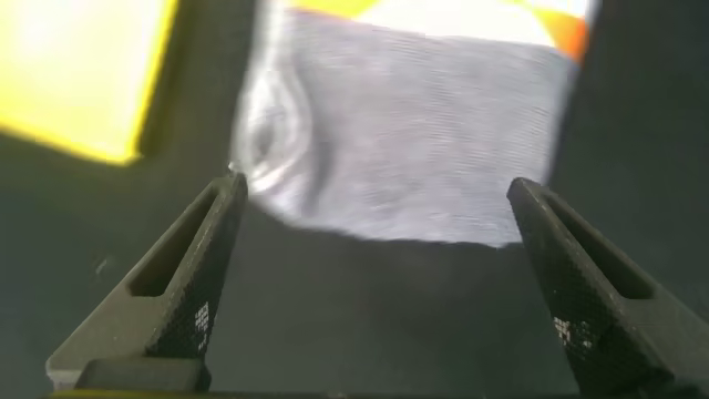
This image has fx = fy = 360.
the point at 162,170 camera distance:
23.7 cm.
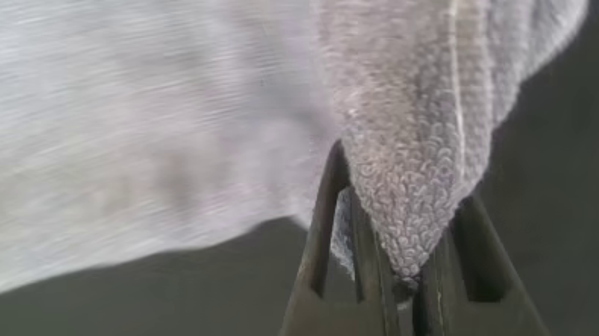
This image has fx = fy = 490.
the point at 65,267 camera distance:
22.2 cm.
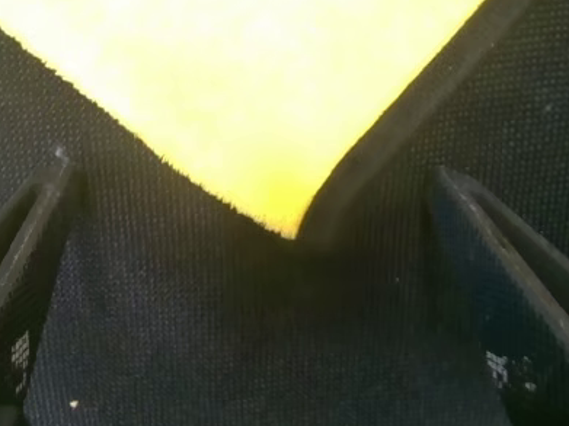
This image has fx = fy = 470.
the point at 431,215 camera distance:
13.6 cm.
